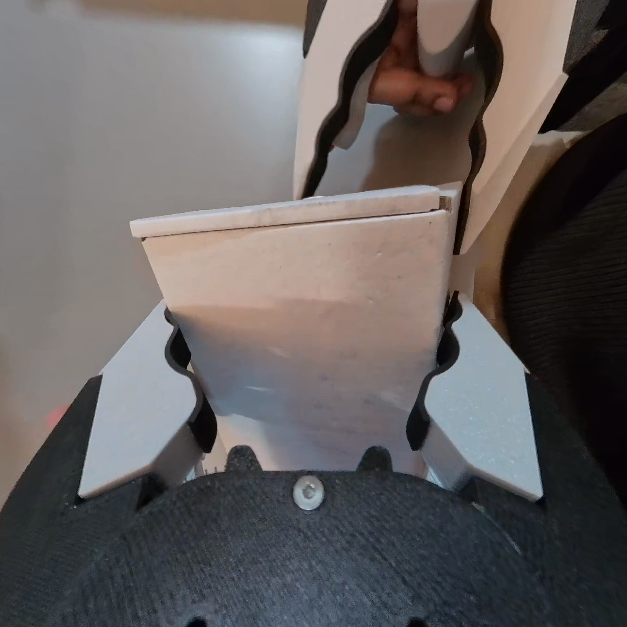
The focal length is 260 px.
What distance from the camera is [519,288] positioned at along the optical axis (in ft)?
0.841

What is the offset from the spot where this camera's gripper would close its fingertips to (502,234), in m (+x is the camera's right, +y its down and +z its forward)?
(0.207, -0.072, 0.135)

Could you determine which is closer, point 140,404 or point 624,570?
point 624,570

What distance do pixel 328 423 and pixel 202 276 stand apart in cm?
8.2

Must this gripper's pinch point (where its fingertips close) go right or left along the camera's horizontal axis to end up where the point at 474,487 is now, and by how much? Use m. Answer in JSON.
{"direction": "right", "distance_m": 0.034}

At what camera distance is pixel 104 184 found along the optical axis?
0.203 metres

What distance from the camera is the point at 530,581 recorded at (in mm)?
40

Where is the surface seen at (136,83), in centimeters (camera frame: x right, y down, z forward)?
(-13.7, -17.8, 20.4)

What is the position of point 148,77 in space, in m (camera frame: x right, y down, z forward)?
(-0.128, -0.183, 0.204)

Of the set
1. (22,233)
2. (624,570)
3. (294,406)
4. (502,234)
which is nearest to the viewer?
(624,570)

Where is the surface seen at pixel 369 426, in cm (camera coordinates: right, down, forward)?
(2.5, 5.0, 11.6)

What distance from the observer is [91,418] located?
0.221 ft

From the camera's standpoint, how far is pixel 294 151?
0.208 m

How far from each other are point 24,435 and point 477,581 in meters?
0.294

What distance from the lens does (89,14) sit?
20.3 cm

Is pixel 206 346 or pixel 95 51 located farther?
pixel 95 51

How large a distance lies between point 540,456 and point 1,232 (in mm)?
334

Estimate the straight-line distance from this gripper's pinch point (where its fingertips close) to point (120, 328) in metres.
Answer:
0.158

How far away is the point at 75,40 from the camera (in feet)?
0.664

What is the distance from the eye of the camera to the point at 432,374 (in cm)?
8.1

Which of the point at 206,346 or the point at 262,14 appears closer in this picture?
the point at 206,346

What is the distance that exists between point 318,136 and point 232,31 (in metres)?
0.180

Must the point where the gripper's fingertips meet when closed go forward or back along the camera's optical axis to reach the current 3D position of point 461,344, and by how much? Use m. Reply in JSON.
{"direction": "back", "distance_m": 0.061}

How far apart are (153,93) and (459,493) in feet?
0.988

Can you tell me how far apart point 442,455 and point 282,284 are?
0.068m

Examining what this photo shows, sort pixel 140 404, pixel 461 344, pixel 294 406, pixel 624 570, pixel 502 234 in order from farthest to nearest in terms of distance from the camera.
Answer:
1. pixel 502 234
2. pixel 294 406
3. pixel 461 344
4. pixel 140 404
5. pixel 624 570

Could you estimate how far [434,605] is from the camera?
3.8cm
